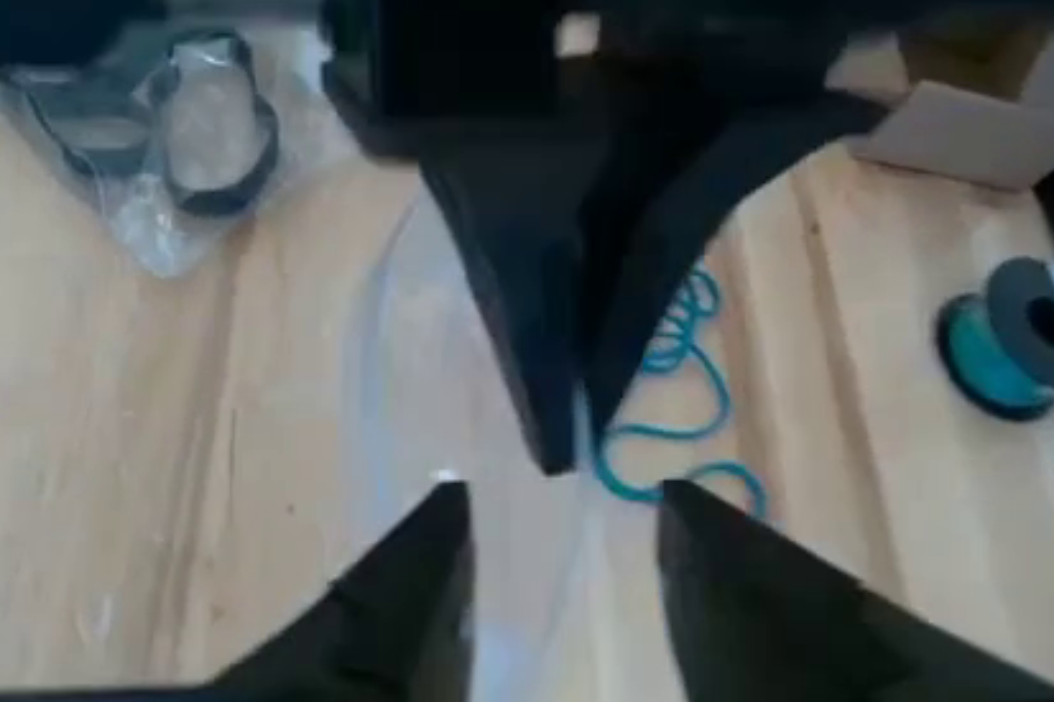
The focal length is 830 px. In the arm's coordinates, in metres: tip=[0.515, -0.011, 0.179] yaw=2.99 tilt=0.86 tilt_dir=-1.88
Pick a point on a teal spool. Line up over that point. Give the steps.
Teal spool: pixel (1011, 335)
Where the gripper would land: (423, 699)
Gap right in the picture ≈ 0.246 m
Gap up in the picture ≈ 0.153 m
Picture right, in the arm's axes = (cos(yaw), sin(yaw)) = (cos(2.99), sin(2.99)) = (-0.989, 0.151)
Picture up, in the arm's axes = (-sin(yaw), cos(yaw)) = (-0.151, -0.989)
Move = gap right * picture right + gap up * picture up = 0.246 * (-0.989, 0.151) + 0.153 * (-0.151, -0.989) = (-0.266, -0.114) m
Goal = tip + move = (0.515, -0.011) + (-0.266, -0.114) = (0.249, -0.125) m
Distance to move = sqrt((-0.266)^2 + (-0.114)^2) = 0.289 m
Already lined up (within 0.02 m)? 0.289 >= 0.02, so no
